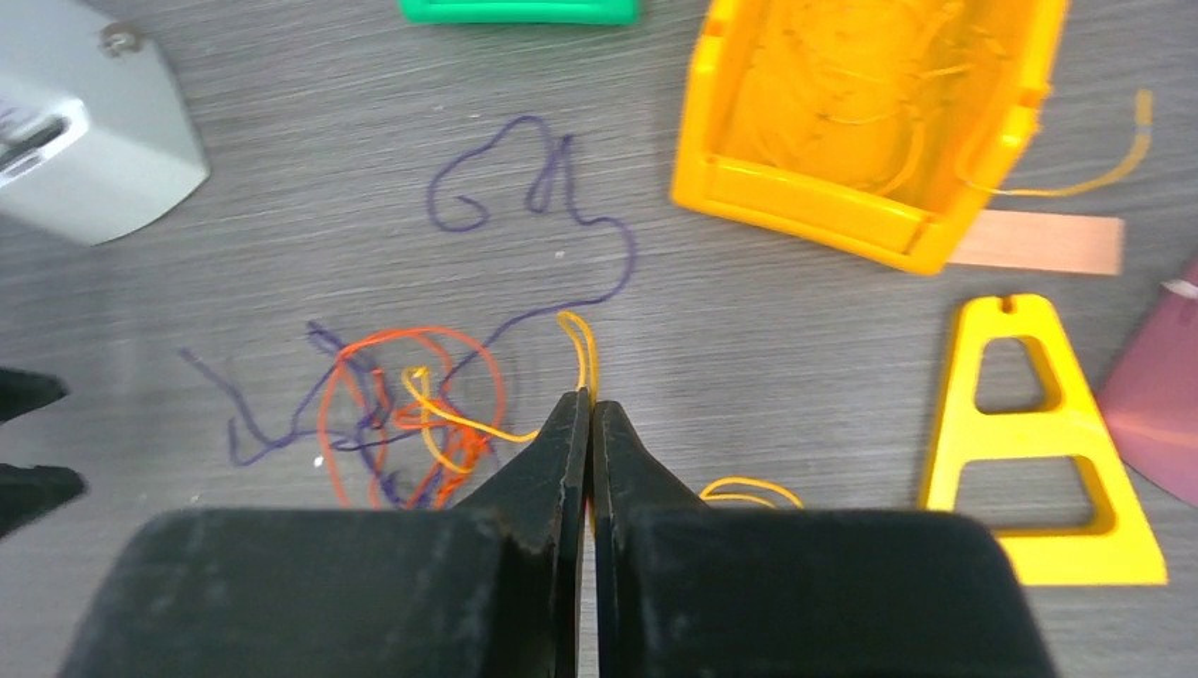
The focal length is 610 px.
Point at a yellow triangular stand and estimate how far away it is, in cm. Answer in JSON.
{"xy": [1104, 551], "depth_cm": 25.4}
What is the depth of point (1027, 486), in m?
0.27
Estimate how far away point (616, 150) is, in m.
0.32
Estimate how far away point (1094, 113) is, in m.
0.28
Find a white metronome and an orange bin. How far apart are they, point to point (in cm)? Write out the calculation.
White metronome: pixel (102, 154), depth ~ 30.8 cm
Orange bin: pixel (866, 99), depth ~ 29.2 cm
Gap across the image ~ 38.3 cm
Depth gap = 30.8 - 29.2 = 1.6 cm
Distance = sqrt(gap across the image**2 + depth gap**2) = sqrt(38.3**2 + 1.6**2) = 38.3 cm
